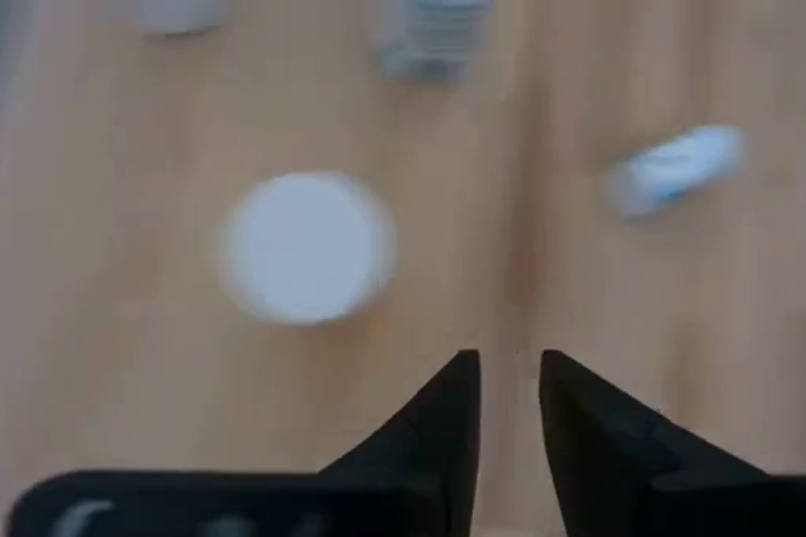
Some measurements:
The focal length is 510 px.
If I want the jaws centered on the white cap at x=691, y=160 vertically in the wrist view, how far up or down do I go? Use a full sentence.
To line the gripper up with the white cap at x=691, y=160 in its own frame, it must move 1.9 cm up.
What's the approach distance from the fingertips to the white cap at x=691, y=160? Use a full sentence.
The along-axis distance from the fingertips to the white cap at x=691, y=160 works out to 26.5 cm.
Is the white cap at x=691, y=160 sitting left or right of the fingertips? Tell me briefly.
The white cap at x=691, y=160 lies to the gripper's right.
